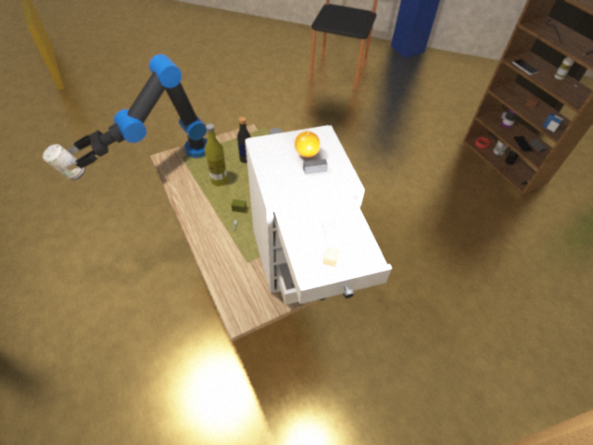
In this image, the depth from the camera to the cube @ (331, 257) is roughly 1.08 m.
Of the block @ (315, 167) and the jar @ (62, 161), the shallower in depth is the block.
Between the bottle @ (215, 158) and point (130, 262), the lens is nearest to the bottle @ (215, 158).
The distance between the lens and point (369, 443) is 1.76 m.
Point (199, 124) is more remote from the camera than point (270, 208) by 0.68 m.
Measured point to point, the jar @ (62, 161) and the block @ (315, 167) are 1.00 m apart.
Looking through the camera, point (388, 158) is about 2.87 m away.
